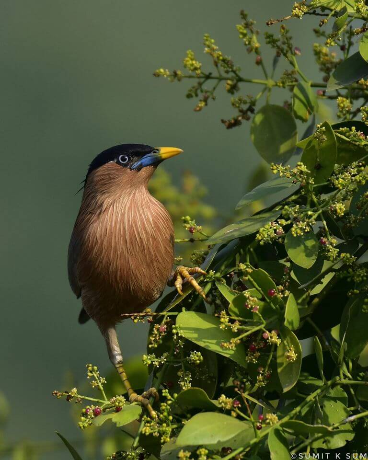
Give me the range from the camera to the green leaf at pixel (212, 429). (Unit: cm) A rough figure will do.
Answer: about 52 cm
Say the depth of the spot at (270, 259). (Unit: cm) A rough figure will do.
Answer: about 60 cm
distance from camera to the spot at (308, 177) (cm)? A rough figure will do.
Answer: about 57 cm
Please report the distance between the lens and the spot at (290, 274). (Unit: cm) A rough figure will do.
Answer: about 57 cm
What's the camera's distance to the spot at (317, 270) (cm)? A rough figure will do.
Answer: about 56 cm
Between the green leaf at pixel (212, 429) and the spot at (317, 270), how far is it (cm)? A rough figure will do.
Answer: about 11 cm
